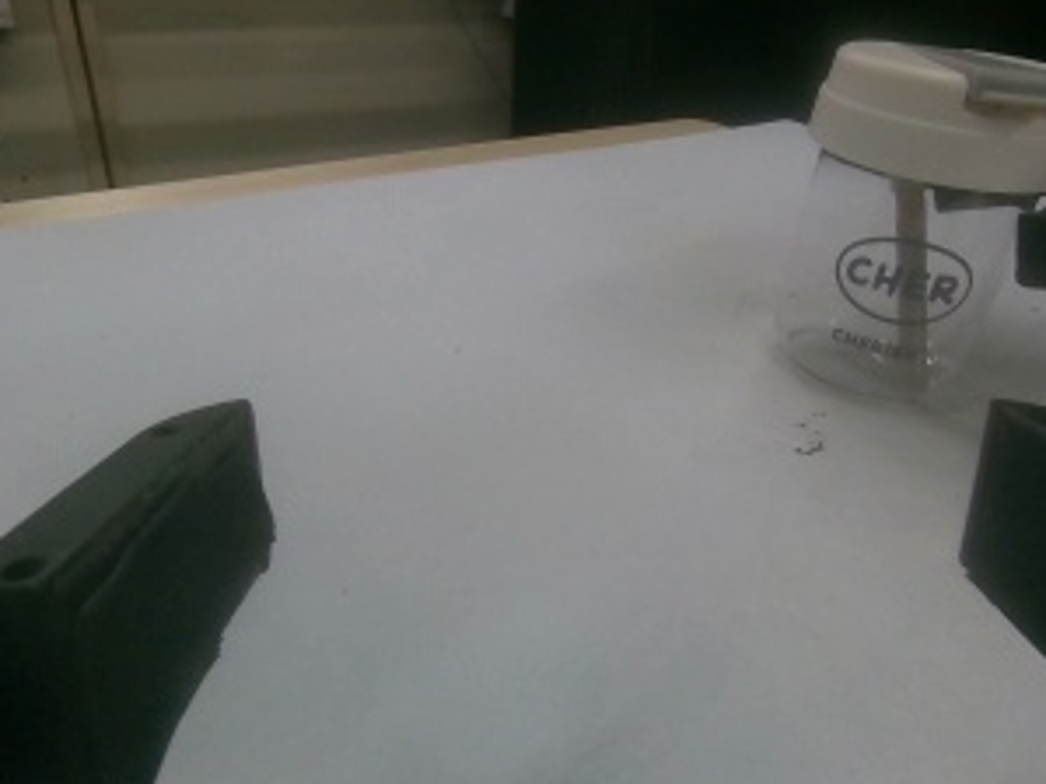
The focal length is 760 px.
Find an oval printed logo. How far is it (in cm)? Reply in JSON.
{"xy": [904, 278], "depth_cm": 25.8}
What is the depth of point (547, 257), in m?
0.37
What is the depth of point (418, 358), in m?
0.28
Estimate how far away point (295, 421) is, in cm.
24.2
